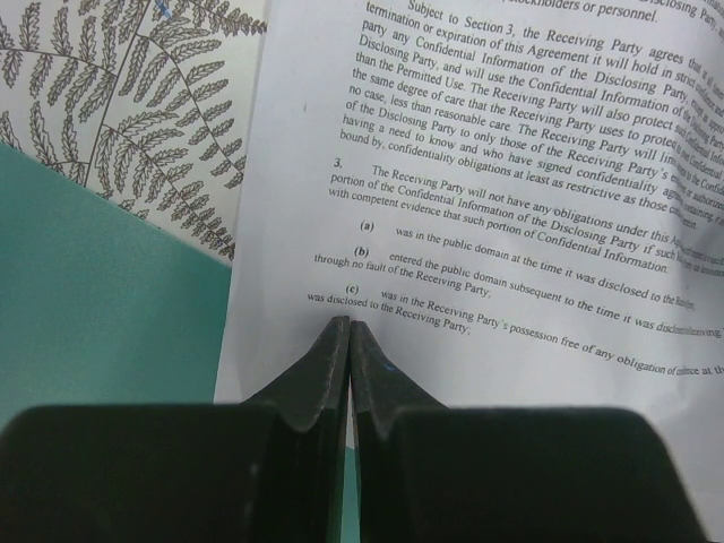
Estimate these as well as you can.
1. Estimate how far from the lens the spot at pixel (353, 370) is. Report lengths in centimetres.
10.2 centimetres
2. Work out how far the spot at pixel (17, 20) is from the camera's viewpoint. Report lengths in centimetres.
10.7 centimetres
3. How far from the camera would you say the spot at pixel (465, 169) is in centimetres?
14.2 centimetres
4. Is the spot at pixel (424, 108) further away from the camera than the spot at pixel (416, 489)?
yes
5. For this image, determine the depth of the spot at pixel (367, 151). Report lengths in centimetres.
13.5 centimetres
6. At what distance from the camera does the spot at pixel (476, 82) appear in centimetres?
13.4 centimetres
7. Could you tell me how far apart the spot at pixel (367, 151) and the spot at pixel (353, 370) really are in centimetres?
6.8 centimetres
